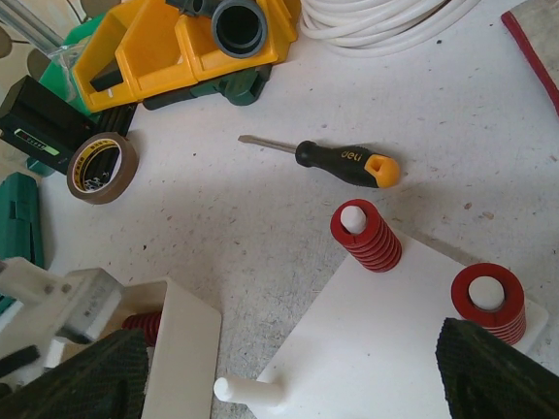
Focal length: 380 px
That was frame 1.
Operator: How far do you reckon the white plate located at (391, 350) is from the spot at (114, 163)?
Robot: About 45.5cm
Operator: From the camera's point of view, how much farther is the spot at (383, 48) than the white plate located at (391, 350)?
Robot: About 12.4cm
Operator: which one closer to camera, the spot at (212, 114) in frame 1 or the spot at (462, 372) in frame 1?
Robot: The spot at (462, 372) in frame 1
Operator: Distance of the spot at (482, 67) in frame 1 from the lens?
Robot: About 30.6cm
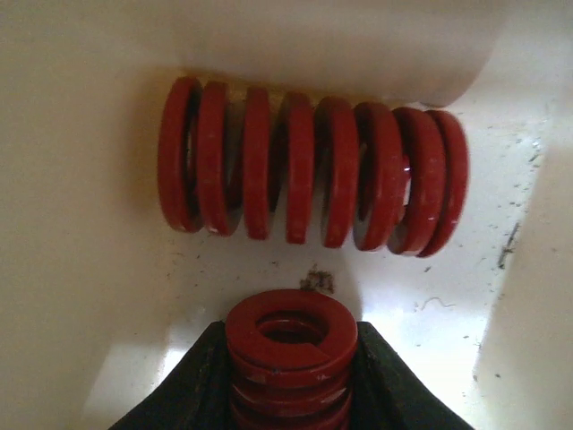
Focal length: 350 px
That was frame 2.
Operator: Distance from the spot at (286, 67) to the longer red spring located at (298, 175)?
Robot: About 3.3cm
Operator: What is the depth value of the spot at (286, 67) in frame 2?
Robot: About 7.8cm
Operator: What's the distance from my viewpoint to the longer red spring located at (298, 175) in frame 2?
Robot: About 5.9cm
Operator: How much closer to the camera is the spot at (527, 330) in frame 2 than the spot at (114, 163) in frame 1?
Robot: 44.9cm
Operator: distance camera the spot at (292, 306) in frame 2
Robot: About 8.8cm
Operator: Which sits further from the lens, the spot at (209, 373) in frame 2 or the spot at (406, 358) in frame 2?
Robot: The spot at (406, 358) in frame 2
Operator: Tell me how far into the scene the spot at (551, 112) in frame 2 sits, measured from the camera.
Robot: About 8.3cm
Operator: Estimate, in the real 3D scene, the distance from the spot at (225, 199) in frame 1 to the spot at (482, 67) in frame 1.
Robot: About 26.0cm
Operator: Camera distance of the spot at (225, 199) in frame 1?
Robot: About 39.0cm
